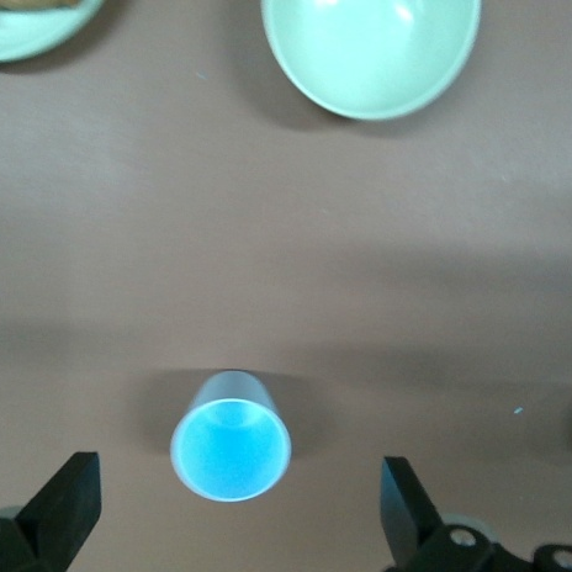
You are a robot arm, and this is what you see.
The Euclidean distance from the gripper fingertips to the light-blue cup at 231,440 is 22.0 cm.
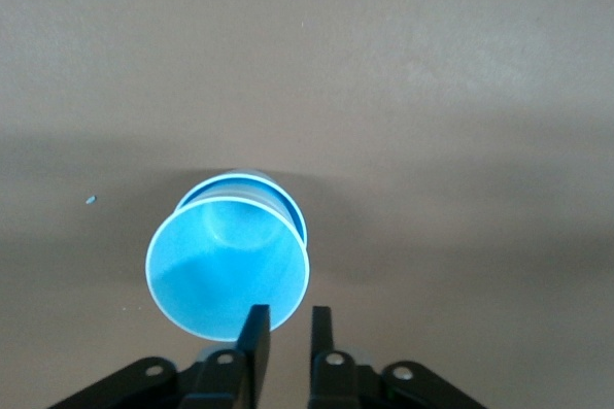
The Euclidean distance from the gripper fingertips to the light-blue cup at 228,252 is 12.4 cm.
